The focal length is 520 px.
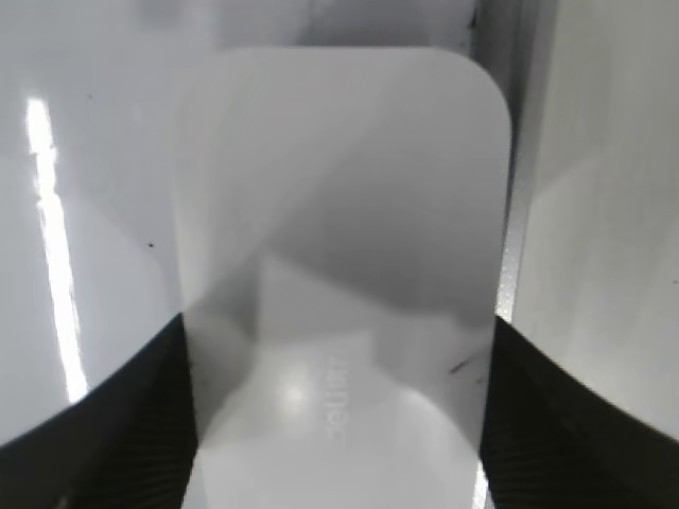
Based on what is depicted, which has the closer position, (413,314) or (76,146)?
(413,314)

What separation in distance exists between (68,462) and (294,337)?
0.149ft

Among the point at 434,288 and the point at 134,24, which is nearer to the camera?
the point at 434,288

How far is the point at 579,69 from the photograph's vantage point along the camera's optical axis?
12.1 cm

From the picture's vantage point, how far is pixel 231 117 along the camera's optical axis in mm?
92

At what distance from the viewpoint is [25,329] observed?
0.149m

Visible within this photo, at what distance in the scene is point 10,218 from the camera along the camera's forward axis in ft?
0.454

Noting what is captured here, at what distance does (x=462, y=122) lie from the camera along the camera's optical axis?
91 millimetres

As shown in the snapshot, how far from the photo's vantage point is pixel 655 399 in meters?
0.147

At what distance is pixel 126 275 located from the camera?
0.141 metres

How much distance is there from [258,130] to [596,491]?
7.3cm

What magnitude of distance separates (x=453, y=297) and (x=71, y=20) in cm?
10.6

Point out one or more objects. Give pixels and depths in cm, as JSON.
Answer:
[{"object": "eraser", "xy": [340, 243], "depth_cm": 9.7}]

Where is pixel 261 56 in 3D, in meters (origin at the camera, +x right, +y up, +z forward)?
(-0.014, 0.030, 0.089)

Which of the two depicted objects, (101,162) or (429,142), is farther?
(101,162)

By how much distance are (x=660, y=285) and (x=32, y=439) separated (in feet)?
0.465

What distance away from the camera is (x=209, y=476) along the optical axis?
0.384ft

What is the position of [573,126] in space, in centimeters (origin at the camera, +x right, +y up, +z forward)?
(5.5, 2.6, 12.5)
